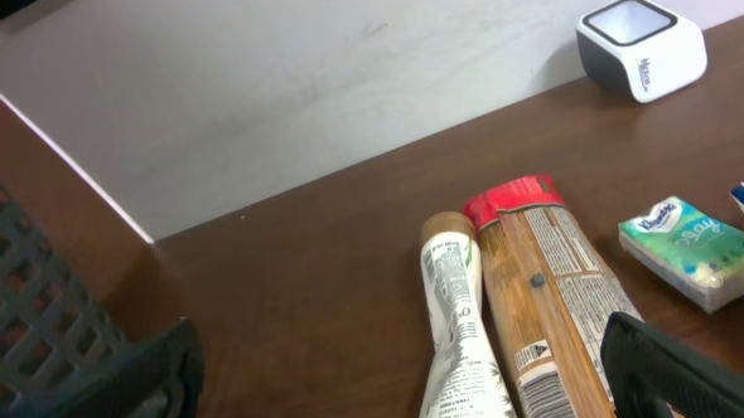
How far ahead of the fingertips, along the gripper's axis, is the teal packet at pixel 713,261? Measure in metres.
about 0.126 metres
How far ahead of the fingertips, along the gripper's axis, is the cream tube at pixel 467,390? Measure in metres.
about 0.079 metres
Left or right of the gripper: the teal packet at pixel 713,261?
right
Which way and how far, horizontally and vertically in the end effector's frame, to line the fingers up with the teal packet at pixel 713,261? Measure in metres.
right 0.182 metres; down 0.068 metres
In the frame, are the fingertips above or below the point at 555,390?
above
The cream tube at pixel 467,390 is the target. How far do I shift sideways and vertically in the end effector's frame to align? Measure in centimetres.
right 3.4 centimetres; down 11.8 centimetres
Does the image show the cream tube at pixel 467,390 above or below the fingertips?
below
